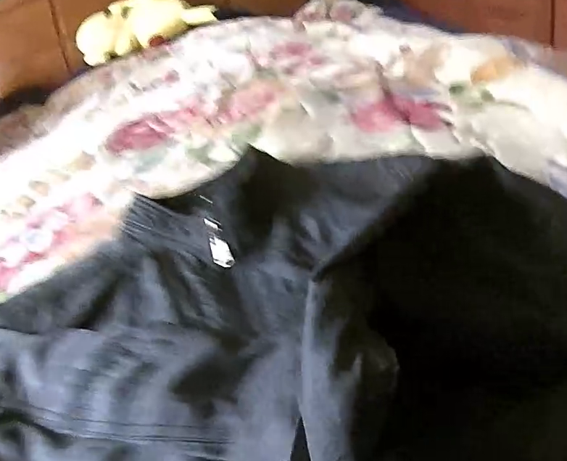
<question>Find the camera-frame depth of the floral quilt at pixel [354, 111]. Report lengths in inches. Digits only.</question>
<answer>24.4</answer>
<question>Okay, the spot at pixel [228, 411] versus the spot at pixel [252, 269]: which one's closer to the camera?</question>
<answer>spot at pixel [228, 411]</answer>
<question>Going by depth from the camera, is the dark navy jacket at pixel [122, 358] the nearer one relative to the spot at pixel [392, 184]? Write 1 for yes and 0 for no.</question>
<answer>1</answer>
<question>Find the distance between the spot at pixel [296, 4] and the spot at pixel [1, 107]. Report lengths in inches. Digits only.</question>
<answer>43.2</answer>
